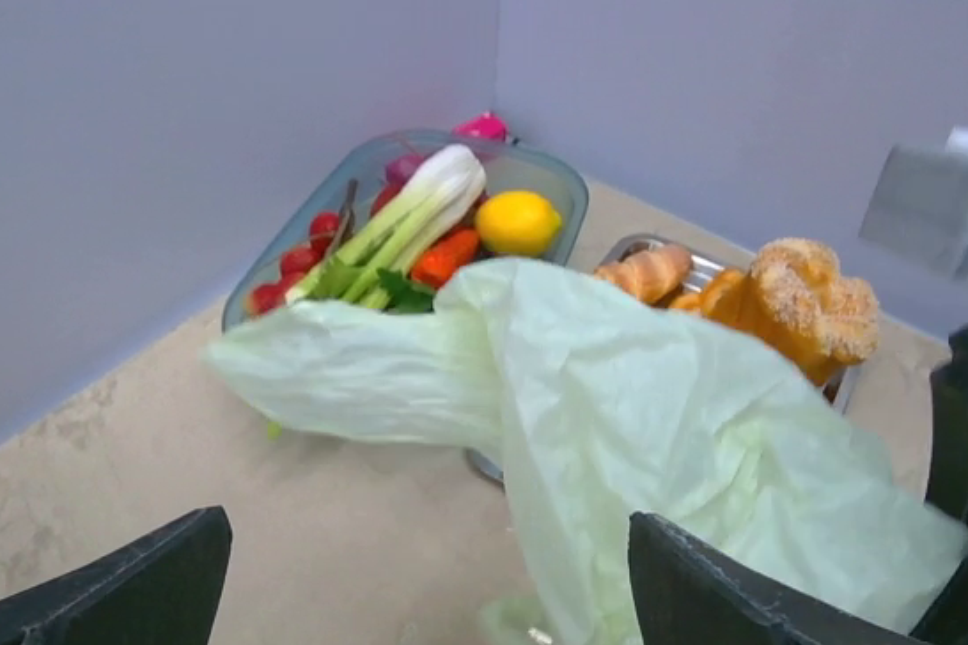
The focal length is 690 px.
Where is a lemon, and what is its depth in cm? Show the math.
Position in the image: (516, 222)
Endpoints: (476, 223), (561, 223)
Apparent size = 561 - 476 = 85 px
Actual size ~ 8.3 cm
Depth = focal length * actual size / apparent size = 690 * 8.3 / 85 = 67.4 cm
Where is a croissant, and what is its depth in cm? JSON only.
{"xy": [651, 273], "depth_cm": 63.6}
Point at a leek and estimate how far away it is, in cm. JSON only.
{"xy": [438, 195], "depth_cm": 62.0}
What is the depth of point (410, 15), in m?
0.699
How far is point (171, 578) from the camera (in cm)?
11.9
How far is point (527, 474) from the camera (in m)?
0.204
